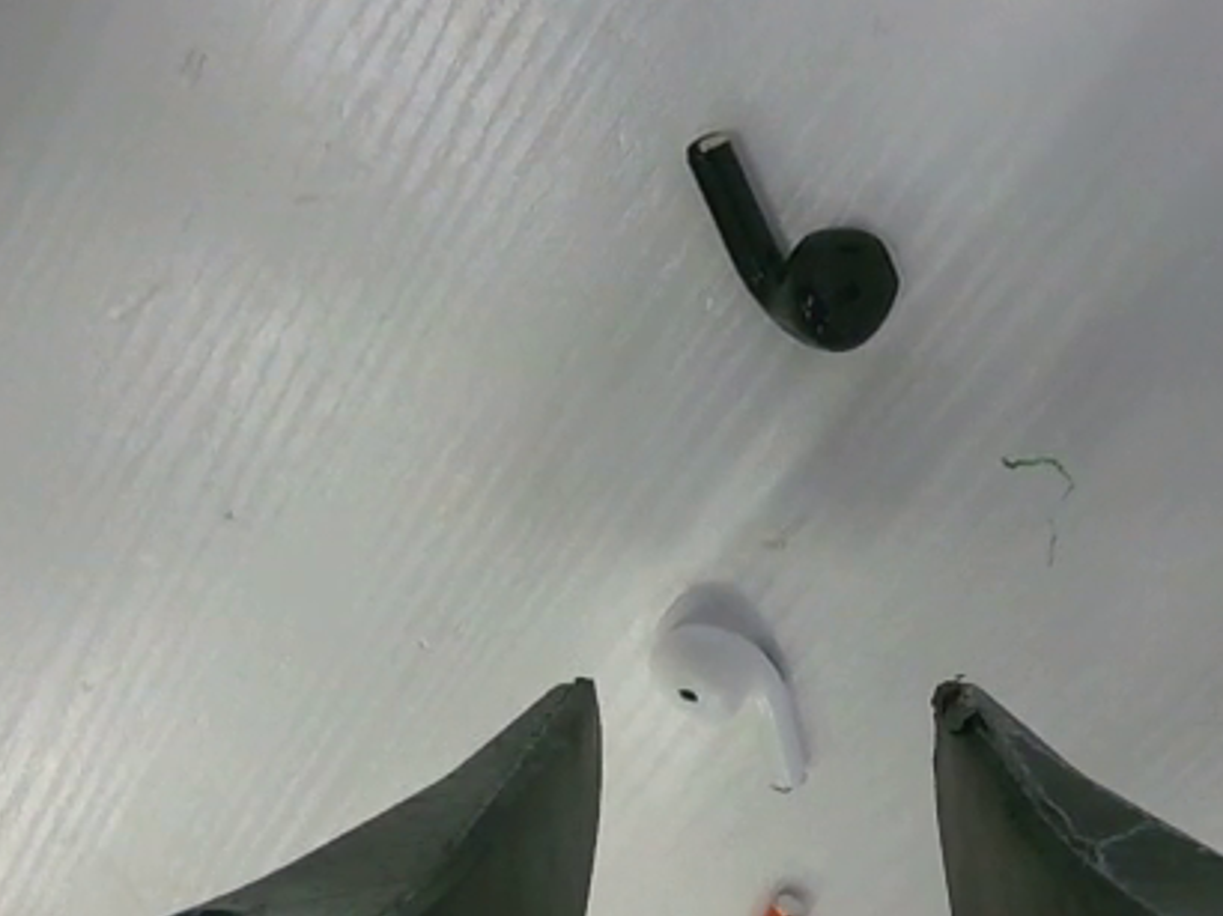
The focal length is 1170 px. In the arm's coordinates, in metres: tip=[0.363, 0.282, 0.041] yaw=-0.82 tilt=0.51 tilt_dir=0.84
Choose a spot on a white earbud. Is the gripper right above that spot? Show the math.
White earbud: pixel (705, 666)
Going straight down, the gripper lands at: (777, 612)
Error right in the image ≈ -0.012 m
Error up in the image ≈ -0.010 m
Image right, in the arm's axes = (cos(yaw), sin(yaw)) = (cos(-0.82), sin(-0.82)) = (0.682, -0.731)
Image up, in the arm's axes = (-sin(yaw), cos(yaw)) = (0.731, 0.682)
Move = error right * image right + error up * image up = -0.012 * (0.682, -0.731) + (-0.010) * (0.731, 0.682) = (-0.015, 0.002) m
New position = tip + move = (0.363, 0.282) + (-0.015, 0.002) = (0.348, 0.284) m
Length of the move = sqrt((-0.015)^2 + 0.002^2) = 0.015 m
Lined up (within 0.02 m)? 0.015 < 0.02, so yes
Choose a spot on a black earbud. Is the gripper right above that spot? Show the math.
Black earbud: pixel (830, 287)
Going straight down, the gripper lands at: (777, 612)
Error right in the image ≈ 0.007 m
Error up in the image ≈ 0.050 m
Image right, in the arm's axes = (cos(yaw), sin(yaw)) = (cos(-0.82), sin(-0.82)) = (0.682, -0.731)
Image up, in the arm's axes = (-sin(yaw), cos(yaw)) = (0.731, 0.682)
Move = error right * image right + error up * image up = 0.007 * (0.682, -0.731) + 0.050 * (0.731, 0.682) = (0.041, 0.029) m
New position = tip + move = (0.363, 0.282) + (0.041, 0.029) = (0.404, 0.311) m
Length of the move = sqrt(0.041^2 + 0.029^2) = 0.050 m
Lined up (within 0.02 m)? 0.050 >= 0.02, so no
